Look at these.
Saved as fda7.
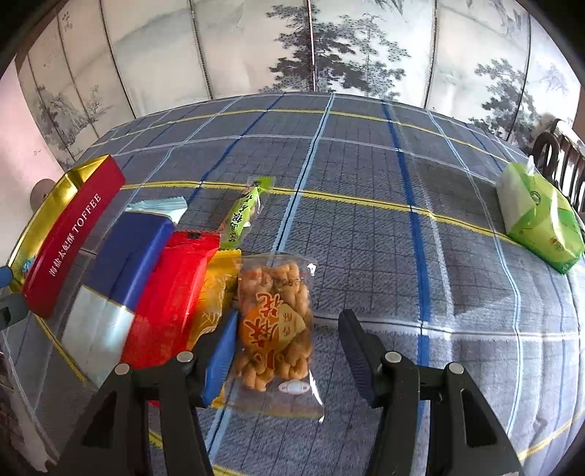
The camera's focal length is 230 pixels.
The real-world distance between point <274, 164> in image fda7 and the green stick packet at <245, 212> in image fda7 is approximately 8.7 cm.
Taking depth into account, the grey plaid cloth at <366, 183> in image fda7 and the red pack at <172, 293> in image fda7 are 18.5 cm apart.
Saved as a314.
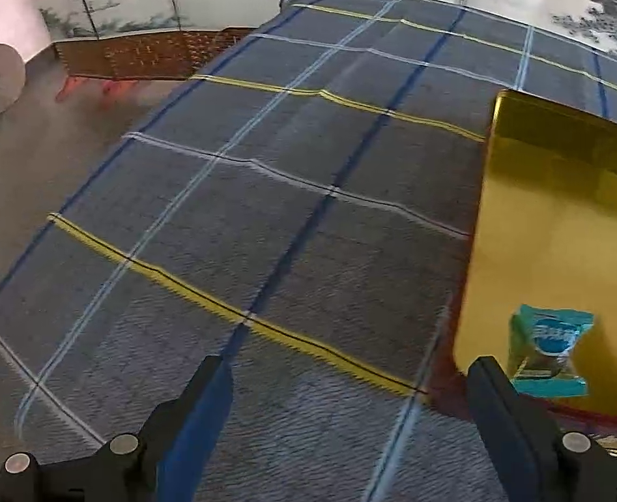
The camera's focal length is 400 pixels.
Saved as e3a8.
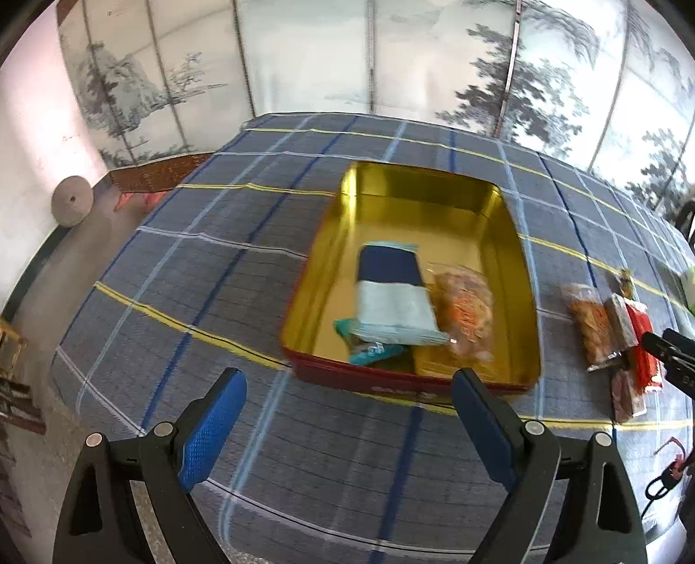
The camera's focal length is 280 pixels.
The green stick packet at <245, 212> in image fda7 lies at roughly 16.7 cm from the camera.
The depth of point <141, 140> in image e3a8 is 114.3 cm.
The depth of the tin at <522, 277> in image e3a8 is 19.7 cm.
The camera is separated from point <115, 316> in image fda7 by 8.6 cm.
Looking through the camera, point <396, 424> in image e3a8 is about 17.3 cm away.
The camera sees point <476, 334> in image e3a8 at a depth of 16.9 cm.
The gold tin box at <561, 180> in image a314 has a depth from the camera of 26.7 cm.
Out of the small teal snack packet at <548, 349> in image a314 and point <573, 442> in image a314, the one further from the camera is the small teal snack packet at <548, 349> in image a314.
